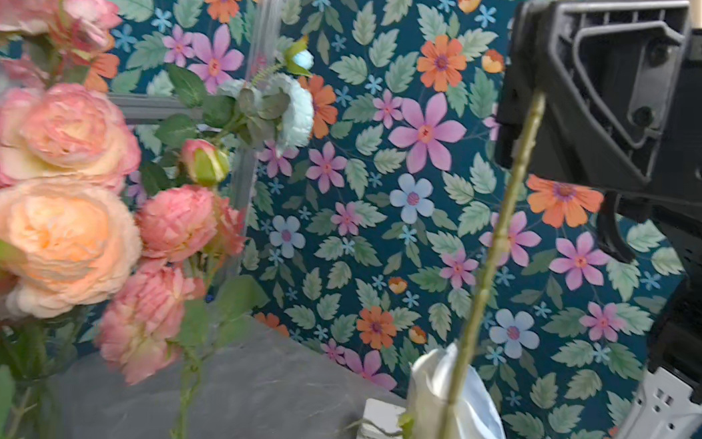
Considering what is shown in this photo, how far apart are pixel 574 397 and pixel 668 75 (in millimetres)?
790

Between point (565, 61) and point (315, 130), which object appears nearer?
point (565, 61)

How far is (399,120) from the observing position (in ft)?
2.795

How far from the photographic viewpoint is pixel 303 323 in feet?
3.425

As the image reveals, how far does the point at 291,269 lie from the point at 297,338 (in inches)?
6.28

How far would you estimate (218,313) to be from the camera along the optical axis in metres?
0.340

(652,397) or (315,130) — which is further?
(315,130)

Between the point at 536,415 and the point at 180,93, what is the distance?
2.619ft

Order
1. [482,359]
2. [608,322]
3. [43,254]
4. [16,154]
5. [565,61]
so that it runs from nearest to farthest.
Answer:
[565,61] → [43,254] → [16,154] → [608,322] → [482,359]

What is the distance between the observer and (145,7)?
708mm

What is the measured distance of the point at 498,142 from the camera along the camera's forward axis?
17.3 centimetres

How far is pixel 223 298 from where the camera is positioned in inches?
13.31

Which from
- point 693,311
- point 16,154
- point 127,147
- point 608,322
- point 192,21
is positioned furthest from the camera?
point 192,21

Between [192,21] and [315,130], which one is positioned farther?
[315,130]

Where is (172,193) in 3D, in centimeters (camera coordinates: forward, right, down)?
(33.3, -12.3, -1.7)

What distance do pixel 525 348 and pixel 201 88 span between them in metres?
0.690

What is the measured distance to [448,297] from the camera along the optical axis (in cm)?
87.5

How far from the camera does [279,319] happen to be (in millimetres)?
1071

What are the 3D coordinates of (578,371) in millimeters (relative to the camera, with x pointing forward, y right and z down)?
(780, 421, 265)

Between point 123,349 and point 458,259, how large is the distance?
647 mm

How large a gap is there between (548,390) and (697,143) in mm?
779

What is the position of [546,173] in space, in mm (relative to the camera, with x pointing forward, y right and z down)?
(166, 76, -17)

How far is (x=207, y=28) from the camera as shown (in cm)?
81.9
